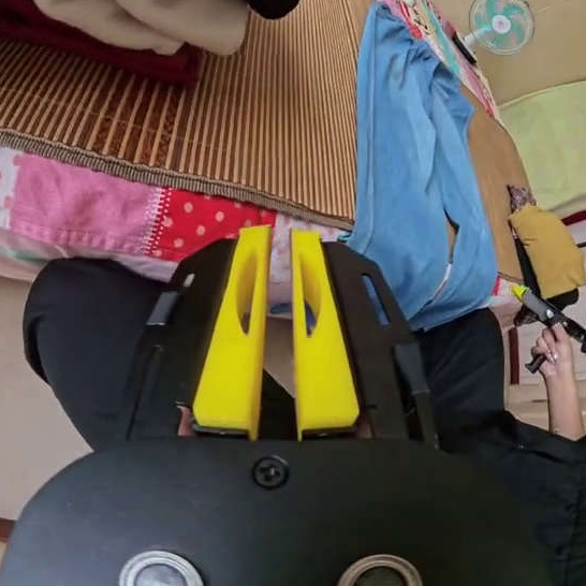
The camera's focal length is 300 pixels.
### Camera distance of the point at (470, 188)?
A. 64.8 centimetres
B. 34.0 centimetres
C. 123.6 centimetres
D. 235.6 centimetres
A.

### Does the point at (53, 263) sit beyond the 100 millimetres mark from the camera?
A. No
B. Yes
B.

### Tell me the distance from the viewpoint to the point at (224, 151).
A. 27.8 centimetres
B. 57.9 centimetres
A.

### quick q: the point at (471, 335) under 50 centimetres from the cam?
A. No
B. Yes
A.

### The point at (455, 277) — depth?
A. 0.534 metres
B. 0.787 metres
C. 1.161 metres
A.

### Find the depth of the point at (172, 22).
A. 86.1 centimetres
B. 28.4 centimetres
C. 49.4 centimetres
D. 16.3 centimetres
D.

